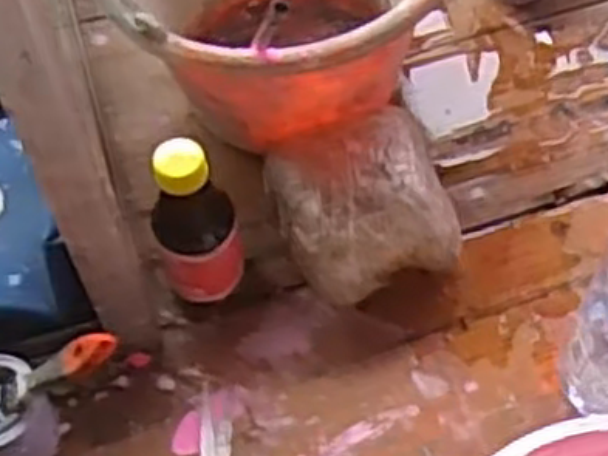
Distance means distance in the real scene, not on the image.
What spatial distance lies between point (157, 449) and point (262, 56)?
25.1 centimetres

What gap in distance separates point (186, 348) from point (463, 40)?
0.330 m

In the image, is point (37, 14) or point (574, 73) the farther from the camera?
point (574, 73)

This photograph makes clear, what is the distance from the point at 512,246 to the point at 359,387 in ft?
0.479

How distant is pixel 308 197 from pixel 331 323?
0.305ft

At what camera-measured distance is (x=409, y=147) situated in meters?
0.704

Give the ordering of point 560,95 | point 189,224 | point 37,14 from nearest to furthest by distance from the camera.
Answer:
point 37,14 < point 189,224 < point 560,95

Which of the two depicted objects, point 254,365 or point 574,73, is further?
point 574,73

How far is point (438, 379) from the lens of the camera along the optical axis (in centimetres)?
69.0

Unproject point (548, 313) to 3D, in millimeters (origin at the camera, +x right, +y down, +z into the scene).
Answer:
(161, 56, 710)

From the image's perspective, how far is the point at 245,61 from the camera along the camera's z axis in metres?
0.628

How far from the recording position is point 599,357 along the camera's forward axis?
59.8cm

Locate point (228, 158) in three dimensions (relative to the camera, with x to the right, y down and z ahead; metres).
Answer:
(-0.055, -0.051, 0.791)

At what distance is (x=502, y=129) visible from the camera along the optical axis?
2.581 ft

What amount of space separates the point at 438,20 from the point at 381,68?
0.580 ft

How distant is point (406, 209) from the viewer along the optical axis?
680 millimetres

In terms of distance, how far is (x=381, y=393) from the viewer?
68.9 centimetres

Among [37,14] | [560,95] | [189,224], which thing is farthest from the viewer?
[560,95]

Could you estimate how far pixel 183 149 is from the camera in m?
0.617

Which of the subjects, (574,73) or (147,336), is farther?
(574,73)

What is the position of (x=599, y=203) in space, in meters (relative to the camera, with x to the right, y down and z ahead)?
(0.206, -0.017, 0.749)

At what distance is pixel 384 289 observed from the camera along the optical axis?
715 millimetres

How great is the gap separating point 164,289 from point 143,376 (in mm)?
59
